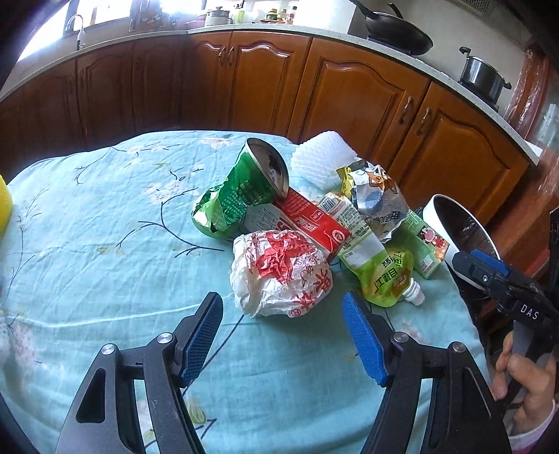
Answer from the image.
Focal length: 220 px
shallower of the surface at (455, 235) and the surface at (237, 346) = surface at (237, 346)
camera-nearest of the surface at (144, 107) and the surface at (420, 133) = surface at (420, 133)
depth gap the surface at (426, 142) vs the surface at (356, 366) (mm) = 375
